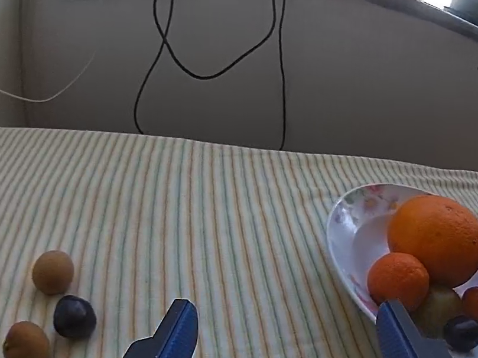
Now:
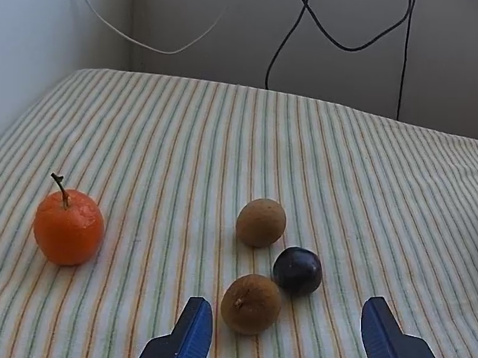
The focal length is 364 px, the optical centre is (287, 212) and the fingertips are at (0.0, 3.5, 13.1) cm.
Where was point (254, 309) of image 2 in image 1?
[18, 352]
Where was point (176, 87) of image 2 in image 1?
[30, 140]
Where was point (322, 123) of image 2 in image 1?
[150, 163]
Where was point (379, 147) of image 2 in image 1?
[206, 181]
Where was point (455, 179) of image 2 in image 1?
[293, 205]
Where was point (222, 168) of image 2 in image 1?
[42, 221]
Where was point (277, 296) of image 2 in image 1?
[45, 341]
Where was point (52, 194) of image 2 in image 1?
out of view
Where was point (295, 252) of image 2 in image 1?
[67, 300]
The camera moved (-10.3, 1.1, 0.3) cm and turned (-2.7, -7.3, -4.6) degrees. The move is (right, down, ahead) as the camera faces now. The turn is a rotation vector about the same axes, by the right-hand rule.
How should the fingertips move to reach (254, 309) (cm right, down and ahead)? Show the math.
Same point in image 1: (18, 352)
Lens distortion: too large to triangulate
Depth by eye ≈ 14.7 cm
Right of the camera = (x − centre x) × depth ÷ focal length = (254 − 287) × 14.7 ÷ 364 = -1.3 cm
Down from the camera = (y − centre y) × depth ÷ focal length = (309 − 212) × 14.7 ÷ 364 = 3.9 cm
From the fingertips = (right, down, depth) − fingertips = (-1.3, 3.9, 14.7) − (0.0, 3.5, 13.1) = (-1.3, 0.4, 1.6) cm
Between the fingers? maybe
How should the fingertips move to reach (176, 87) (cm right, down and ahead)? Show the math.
Same point in image 1: (30, 140)
Lens distortion: too large to triangulate
Depth by eye ≈ 30.2 cm
Right of the camera ≈ -9.9 cm
Down from the camera ≈ -11.2 cm
From the fingertips = (right, down, depth) − fingertips = (-9.9, -11.2, 30.2) − (0.0, 3.5, 13.1) = (-9.9, -14.7, 17.1) cm
Between the fingers? no
